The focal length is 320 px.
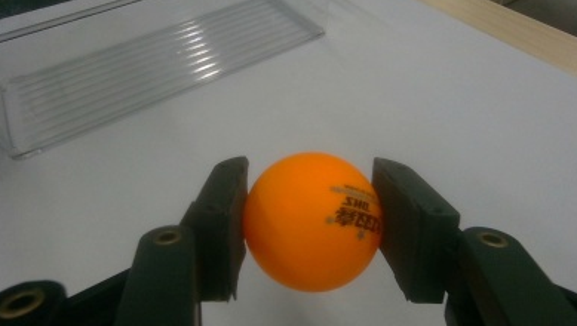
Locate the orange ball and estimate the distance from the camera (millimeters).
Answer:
(312,221), 66 millimeters

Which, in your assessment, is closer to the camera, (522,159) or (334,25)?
(522,159)

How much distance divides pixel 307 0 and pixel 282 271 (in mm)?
230

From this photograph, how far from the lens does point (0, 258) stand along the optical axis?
15.9 centimetres

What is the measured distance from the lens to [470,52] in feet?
0.856

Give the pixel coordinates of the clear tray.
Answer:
[152,55]

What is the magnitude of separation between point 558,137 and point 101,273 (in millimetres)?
275

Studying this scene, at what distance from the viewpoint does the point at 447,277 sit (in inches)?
2.72

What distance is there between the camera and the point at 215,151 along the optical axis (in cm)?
20.1

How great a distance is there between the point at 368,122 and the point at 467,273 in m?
0.161

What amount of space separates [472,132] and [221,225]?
7.69 inches

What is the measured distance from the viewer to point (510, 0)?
61.15 inches

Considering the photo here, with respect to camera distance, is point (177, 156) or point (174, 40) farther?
point (174, 40)

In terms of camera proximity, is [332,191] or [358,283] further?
[358,283]

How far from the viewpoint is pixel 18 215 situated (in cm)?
17.4

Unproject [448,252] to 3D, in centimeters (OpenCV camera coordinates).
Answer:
(3.3, 1.9, 6.7)

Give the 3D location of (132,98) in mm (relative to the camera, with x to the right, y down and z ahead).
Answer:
(-113, -47, 229)

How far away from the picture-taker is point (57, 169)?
19.3cm

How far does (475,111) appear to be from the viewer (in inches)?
8.65
